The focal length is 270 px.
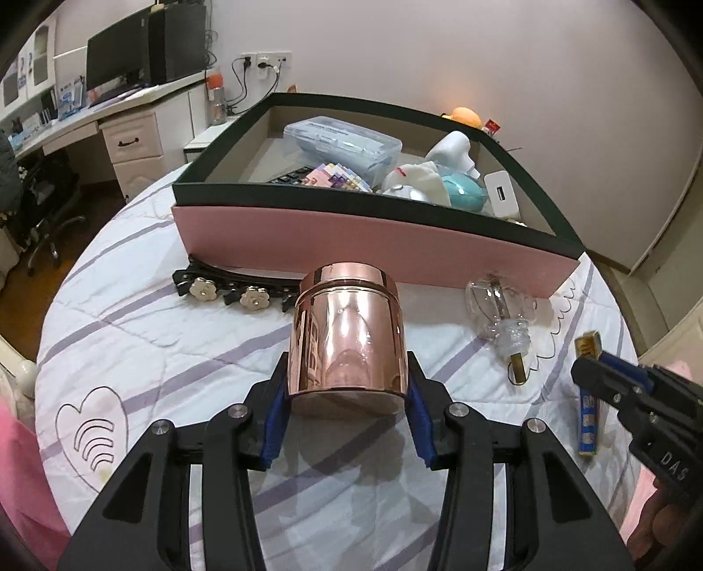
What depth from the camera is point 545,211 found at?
0.616 ft

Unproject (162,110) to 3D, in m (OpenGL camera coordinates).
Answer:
(-0.657, 0.648, -0.645)

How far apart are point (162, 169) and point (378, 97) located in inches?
39.57

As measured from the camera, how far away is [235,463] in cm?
5.5

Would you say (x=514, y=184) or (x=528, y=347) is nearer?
(x=528, y=347)

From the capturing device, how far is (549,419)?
0.386ft

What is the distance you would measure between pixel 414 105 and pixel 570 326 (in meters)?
1.290

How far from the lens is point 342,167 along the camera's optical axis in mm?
176

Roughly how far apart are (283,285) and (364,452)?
9.4cm

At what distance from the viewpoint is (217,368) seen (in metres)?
0.118

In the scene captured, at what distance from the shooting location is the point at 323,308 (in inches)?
3.72

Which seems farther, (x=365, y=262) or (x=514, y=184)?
(x=514, y=184)

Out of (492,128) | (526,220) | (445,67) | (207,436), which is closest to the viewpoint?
(207,436)

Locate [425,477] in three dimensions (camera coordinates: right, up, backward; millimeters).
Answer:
(37, -87, -99)

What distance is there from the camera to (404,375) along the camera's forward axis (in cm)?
9.1

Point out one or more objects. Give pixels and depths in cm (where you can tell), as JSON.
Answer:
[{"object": "clear glass bottle", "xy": [501, 312]}, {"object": "shiny rose-gold jar", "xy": [347, 338], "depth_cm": 8.6}]

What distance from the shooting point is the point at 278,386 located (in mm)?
89

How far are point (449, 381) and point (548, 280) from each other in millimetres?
121
